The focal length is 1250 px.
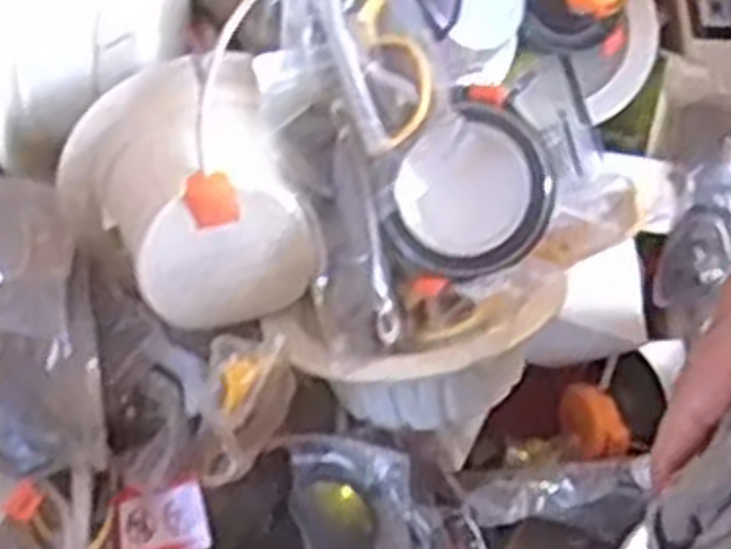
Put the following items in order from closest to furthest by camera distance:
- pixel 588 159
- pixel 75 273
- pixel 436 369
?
pixel 436 369 < pixel 75 273 < pixel 588 159

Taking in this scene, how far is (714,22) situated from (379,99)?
0.393 m

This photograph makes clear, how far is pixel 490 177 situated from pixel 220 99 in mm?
151

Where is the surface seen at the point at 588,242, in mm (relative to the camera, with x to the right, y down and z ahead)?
(129, -19, 722)

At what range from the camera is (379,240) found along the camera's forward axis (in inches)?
26.48

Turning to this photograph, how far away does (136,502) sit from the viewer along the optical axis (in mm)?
779

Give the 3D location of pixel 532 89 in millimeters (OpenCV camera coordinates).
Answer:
(114, -127, 846)

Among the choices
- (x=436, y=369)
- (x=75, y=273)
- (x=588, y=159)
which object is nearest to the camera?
(x=436, y=369)

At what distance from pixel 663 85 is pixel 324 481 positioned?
36.5 centimetres

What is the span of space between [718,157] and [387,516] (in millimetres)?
350

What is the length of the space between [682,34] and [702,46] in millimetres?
17

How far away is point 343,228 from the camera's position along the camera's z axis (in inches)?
26.80

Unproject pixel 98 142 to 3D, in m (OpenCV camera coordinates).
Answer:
(-0.148, -0.074, 0.692)

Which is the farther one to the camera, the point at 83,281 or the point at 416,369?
the point at 83,281

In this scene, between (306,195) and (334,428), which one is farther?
(334,428)

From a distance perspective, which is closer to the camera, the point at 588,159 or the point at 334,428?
the point at 334,428

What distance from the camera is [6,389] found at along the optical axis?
727 mm

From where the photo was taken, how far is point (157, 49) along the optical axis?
0.701 m

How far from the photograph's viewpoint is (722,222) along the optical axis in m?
0.857

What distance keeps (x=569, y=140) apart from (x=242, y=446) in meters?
0.317

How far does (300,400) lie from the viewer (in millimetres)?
760

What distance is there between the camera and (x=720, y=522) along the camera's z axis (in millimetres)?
420

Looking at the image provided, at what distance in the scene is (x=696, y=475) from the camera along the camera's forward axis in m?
0.418
